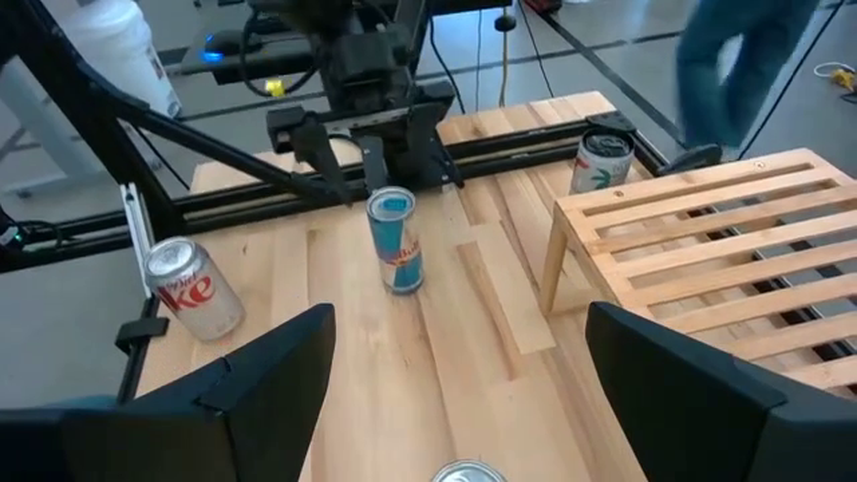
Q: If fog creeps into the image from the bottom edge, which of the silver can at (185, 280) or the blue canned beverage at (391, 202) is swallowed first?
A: the silver can
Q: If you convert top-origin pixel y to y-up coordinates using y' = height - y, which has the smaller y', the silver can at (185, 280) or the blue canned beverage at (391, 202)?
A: the silver can
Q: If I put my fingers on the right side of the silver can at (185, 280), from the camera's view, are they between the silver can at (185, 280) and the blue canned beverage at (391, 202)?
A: yes
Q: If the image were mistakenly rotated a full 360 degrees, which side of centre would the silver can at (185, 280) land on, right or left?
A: left
